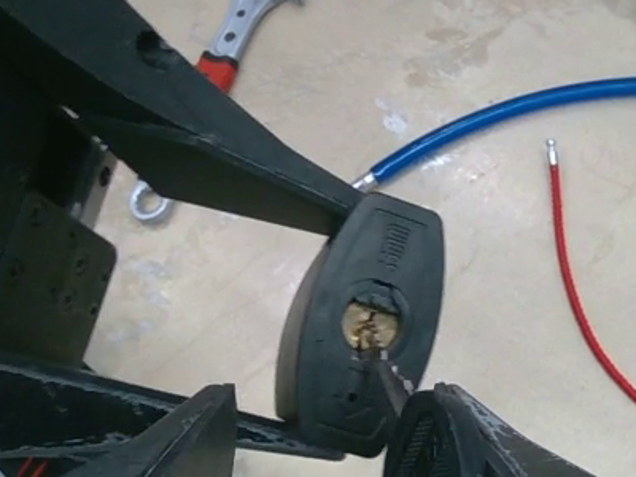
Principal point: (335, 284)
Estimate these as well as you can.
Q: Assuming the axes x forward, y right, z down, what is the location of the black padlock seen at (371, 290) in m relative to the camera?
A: (0.149, 0.008, 0.001)
